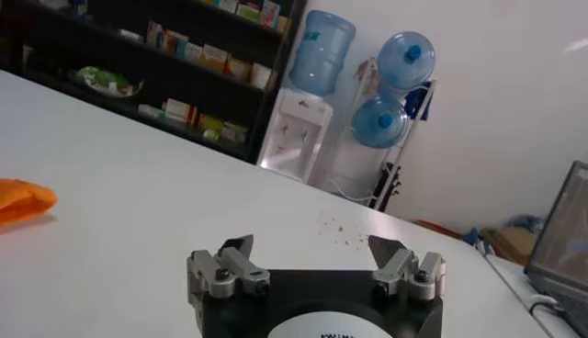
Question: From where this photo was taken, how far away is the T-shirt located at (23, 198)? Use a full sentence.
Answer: Seen from the camera, the T-shirt located at (23, 198) lies at a depth of 31 cm.

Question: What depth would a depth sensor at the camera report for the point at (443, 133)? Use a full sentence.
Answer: The z-distance from the camera to the point at (443, 133) is 188 cm.

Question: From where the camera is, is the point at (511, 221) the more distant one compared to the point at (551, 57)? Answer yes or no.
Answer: Yes

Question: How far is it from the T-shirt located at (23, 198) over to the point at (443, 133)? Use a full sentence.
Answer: The vector from the T-shirt located at (23, 198) to the point at (443, 133) has a length of 199 cm.

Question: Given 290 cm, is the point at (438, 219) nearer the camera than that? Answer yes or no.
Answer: Yes

